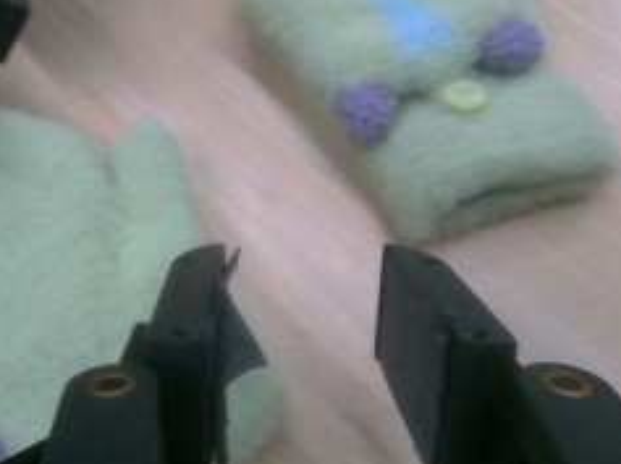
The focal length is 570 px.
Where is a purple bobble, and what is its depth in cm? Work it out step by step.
Location: (514, 43)
Edges: (507, 73), (518, 17)
Apparent size = √((518 − 507)² + (73 − 17)²) = 57 px
True size ≈ 1.5 cm
Depth = focal length × true size ÷ apparent size = 570 × 1.5 ÷ 57 = 15.0 cm
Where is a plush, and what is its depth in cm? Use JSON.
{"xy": [396, 22], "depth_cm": 15.1}
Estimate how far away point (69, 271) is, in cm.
13.3
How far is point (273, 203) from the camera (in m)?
0.158
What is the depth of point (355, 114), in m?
0.144
